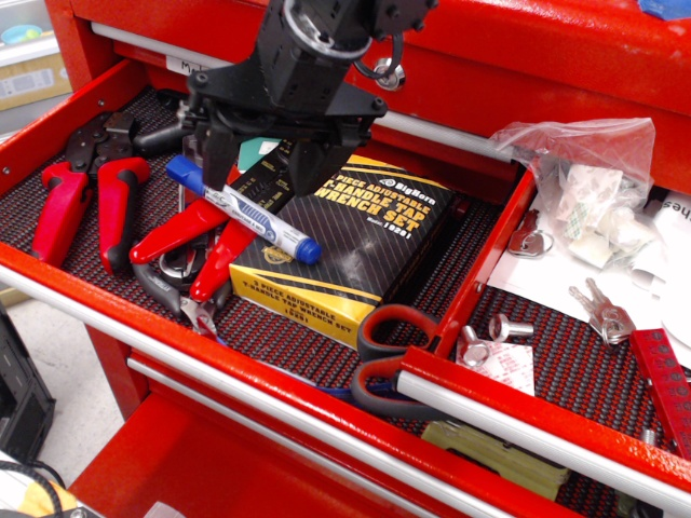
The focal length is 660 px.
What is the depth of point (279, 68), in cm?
29.4
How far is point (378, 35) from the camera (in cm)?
27.0
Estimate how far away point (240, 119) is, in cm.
31.8
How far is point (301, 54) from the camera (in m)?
0.279
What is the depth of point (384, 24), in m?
0.266
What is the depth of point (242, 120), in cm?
31.8
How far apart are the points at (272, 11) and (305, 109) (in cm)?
4.6
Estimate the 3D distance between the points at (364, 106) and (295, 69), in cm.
5.5
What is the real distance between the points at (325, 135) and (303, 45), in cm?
7.7
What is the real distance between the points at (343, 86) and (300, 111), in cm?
3.4
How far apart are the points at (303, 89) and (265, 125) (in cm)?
3.5
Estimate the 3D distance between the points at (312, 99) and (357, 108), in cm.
3.0
